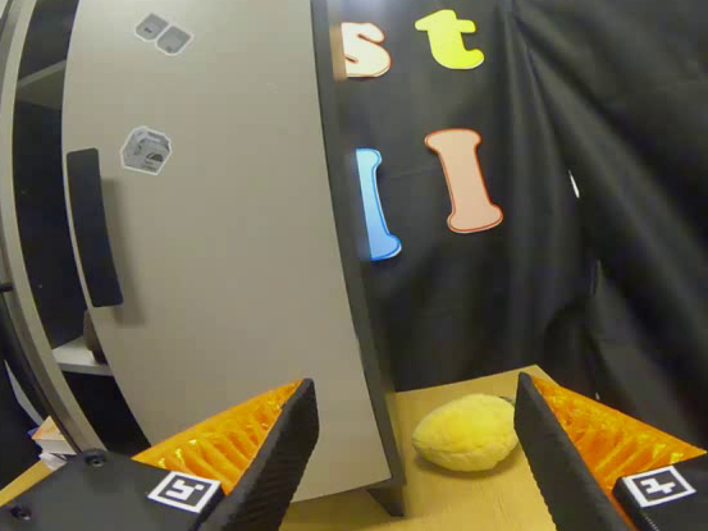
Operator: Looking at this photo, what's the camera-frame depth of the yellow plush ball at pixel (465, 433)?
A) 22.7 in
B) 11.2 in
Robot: A
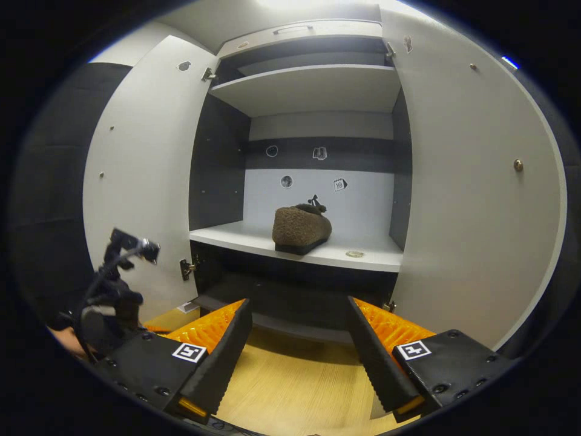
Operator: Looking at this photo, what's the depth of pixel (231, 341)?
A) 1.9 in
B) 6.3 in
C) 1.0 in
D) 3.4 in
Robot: D
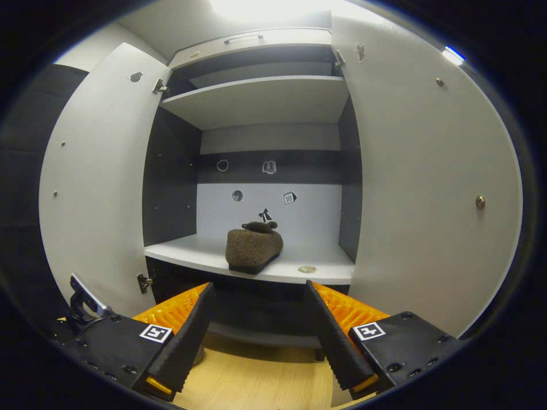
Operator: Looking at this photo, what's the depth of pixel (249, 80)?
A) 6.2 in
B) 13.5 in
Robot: B
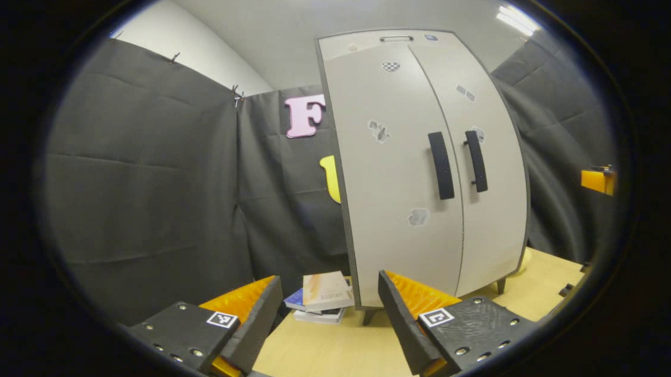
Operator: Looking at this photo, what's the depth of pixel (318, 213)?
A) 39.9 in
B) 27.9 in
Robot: A
